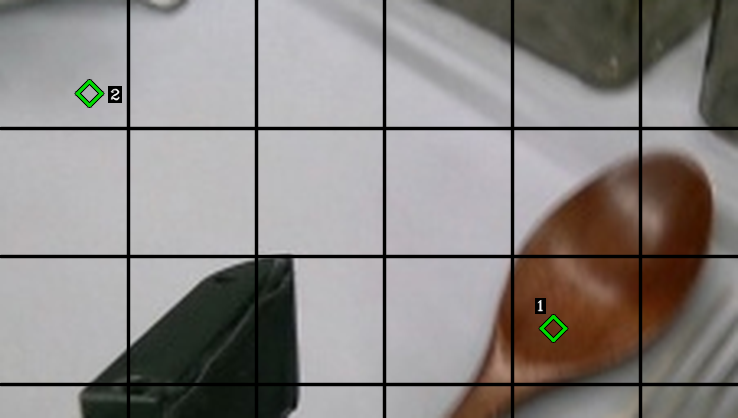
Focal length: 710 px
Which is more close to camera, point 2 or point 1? point 1
